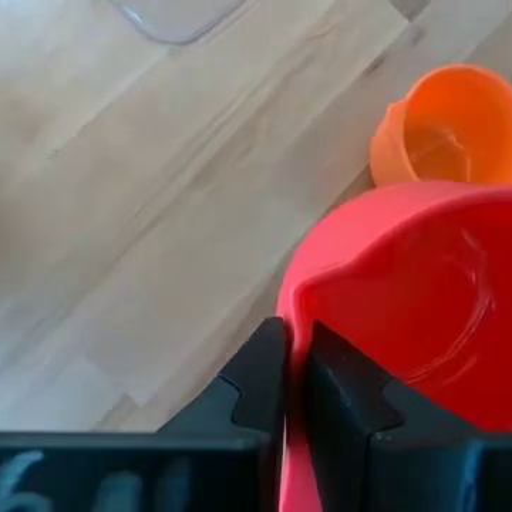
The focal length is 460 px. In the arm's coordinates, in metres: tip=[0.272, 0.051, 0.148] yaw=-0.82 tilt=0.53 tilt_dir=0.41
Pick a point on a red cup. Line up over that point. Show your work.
Red cup: pixel (487, 285)
Spot straight below the gripper: (217, 332)
Error right in the image ≈ 0.063 m
Error up in the image ≈ 0.015 m
Image right, in the arm's axes = (cos(yaw), sin(yaw)) = (cos(-0.82), sin(-0.82)) = (0.682, -0.731)
Image up, in the arm's axes = (-sin(yaw), cos(yaw)) = (0.731, 0.682)
Move = error right × image right + error up × image up = 0.063 × (0.682, -0.731) + 0.015 × (0.731, 0.682) = (0.054, -0.036) m
Target = tip + move = (0.272, 0.051) + (0.054, -0.036) = (0.326, 0.015) m
Length of the move = √(0.054² + (-0.036)²) = 0.065 m
Lined up already (within 0.02 m)? 0.065 ≥ 0.02, so no
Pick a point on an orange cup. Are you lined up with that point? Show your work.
Orange cup: pixel (462, 132)
Spot straight below the gripper: (217, 332)
Error right in the image ≈ 0.150 m
Error up in the image ≈ 0.124 m
Image right, in the arm's axes = (cos(yaw), sin(yaw)) = (cos(-0.82), sin(-0.82)) = (0.682, -0.731)
Image up, in the arm's axes = (-sin(yaw), cos(yaw)) = (0.731, 0.682)
Move = error right × image right + error up × image up = 0.150 × (0.682, -0.731) + 0.124 × (0.731, 0.682) = (0.193, -0.025) m
Target = tip + move = (0.272, 0.051) + (0.193, -0.025) = (0.465, 0.026) m
Length of the move = √(0.193² + (-0.025)²) = 0.195 m
Lined up (within 0.02 m)? 0.195 ≥ 0.02, so no
